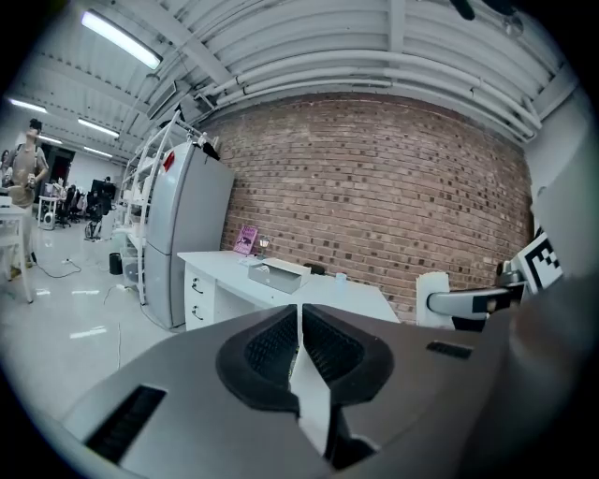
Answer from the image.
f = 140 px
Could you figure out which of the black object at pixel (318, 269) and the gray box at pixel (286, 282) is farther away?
The black object.

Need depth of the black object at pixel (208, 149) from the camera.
94.0 cm.

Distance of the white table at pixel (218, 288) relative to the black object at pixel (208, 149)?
109.0 cm.

